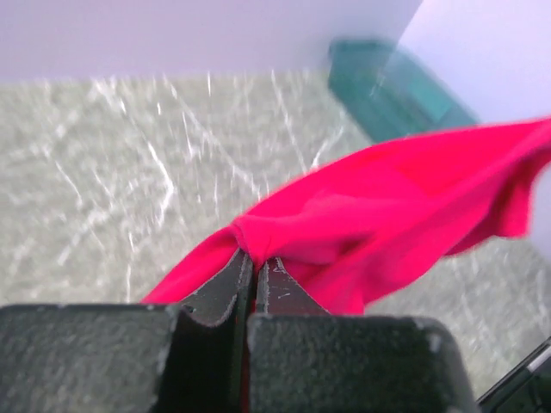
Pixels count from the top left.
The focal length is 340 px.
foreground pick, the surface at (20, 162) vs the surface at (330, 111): The surface at (20, 162).
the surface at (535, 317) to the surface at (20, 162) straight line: 841mm.
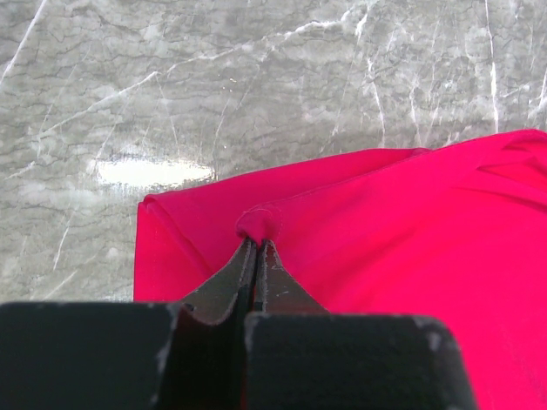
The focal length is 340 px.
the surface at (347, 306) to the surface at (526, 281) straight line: 191mm.
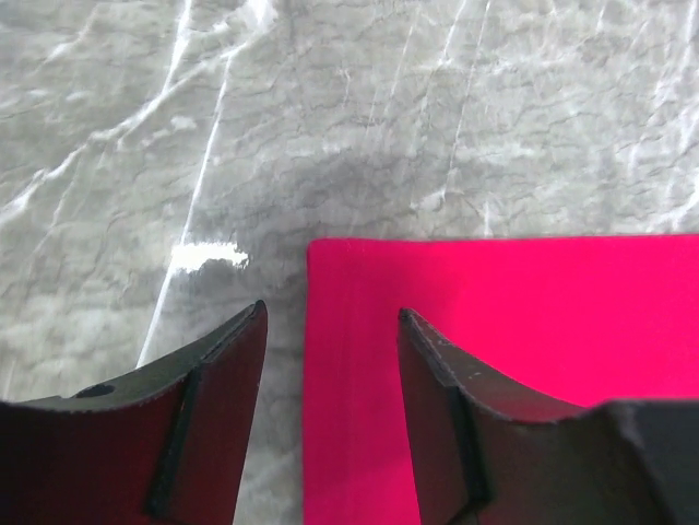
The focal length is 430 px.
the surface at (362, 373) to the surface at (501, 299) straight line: 71mm.
